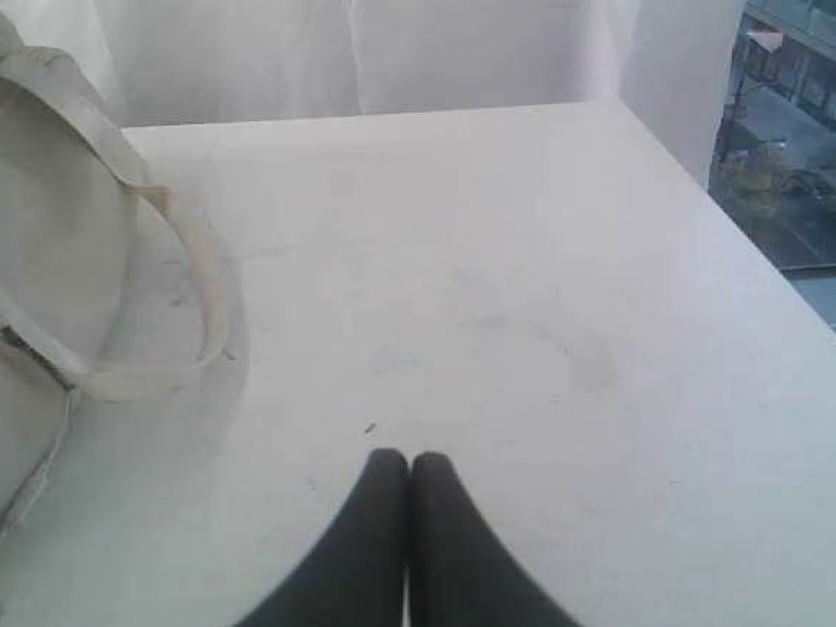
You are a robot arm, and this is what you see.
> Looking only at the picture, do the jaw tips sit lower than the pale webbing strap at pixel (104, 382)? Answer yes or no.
Yes
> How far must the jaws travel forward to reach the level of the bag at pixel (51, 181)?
249 millimetres
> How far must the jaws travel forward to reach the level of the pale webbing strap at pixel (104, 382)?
206 millimetres
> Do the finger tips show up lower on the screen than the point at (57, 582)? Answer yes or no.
No
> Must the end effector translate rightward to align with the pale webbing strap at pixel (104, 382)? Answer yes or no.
No
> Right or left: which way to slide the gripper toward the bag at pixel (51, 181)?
Left
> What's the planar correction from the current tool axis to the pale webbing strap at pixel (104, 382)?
Left 141 millimetres and down 75 millimetres
